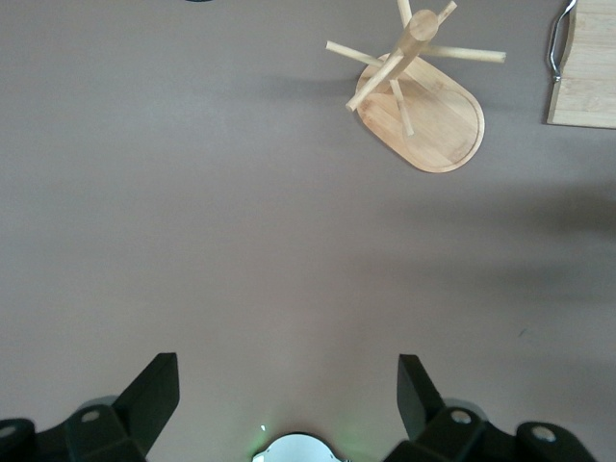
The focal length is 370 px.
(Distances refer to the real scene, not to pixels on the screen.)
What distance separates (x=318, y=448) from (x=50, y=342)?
1.852 ft

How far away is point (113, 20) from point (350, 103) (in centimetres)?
47.9

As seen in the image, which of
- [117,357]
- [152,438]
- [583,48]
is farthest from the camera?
[117,357]

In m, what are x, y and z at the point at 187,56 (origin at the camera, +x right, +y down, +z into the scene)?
(-0.200, -0.289, 0.599)

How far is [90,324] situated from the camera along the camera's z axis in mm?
713

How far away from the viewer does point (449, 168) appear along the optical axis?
1.975 feet

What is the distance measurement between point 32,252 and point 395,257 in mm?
666

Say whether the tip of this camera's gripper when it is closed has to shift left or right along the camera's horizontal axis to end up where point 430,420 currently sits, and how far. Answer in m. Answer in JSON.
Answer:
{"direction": "right", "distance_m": 0.047}

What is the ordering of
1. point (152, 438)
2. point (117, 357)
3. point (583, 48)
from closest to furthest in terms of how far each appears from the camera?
point (152, 438) → point (583, 48) → point (117, 357)

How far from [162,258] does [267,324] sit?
0.226 metres

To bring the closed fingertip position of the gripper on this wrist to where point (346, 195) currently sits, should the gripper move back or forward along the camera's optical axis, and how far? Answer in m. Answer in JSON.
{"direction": "forward", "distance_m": 0.466}

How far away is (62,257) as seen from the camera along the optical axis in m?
0.687

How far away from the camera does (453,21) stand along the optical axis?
0.563m

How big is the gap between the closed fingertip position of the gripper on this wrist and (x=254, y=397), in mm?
624

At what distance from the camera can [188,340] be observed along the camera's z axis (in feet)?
2.322

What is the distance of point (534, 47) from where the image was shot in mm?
564

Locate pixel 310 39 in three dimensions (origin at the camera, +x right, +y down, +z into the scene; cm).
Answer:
(-0.1, -30.6, 58.2)

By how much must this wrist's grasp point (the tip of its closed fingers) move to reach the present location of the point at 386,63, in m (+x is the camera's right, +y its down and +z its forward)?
(0.082, -0.226, 0.190)

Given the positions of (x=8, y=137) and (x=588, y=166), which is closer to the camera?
(x=588, y=166)

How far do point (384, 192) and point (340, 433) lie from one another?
1.576ft

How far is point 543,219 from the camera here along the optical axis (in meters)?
0.619

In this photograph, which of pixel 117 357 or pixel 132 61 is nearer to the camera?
pixel 132 61

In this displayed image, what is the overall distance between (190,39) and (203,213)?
0.281m

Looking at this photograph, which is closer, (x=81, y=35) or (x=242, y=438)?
(x=81, y=35)

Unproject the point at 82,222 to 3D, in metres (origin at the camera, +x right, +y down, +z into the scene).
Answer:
(-0.414, -0.022, 0.669)

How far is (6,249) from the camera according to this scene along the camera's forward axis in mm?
690

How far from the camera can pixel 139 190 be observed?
2.133ft
